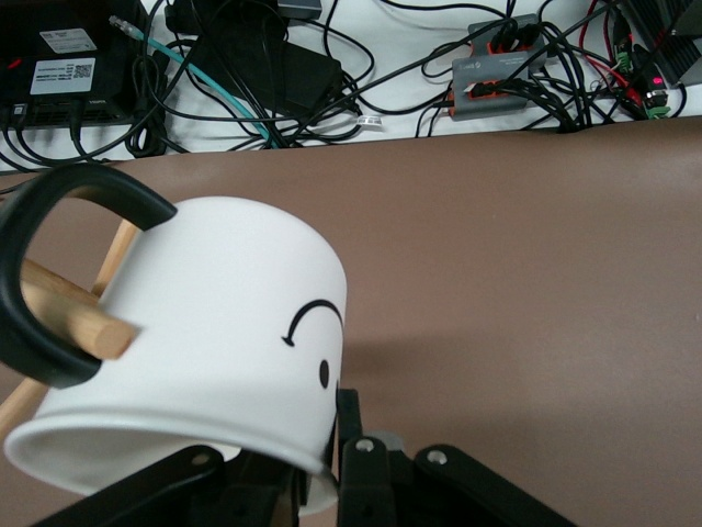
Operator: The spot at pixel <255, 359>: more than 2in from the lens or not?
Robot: yes
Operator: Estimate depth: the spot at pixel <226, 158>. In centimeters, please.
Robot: 50.6cm
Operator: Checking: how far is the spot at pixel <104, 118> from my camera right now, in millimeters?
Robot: 528mm
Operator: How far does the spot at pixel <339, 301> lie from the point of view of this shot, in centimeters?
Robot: 15.9cm
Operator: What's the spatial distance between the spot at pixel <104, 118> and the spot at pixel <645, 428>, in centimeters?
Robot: 69.7cm
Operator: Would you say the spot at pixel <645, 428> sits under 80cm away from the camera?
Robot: yes
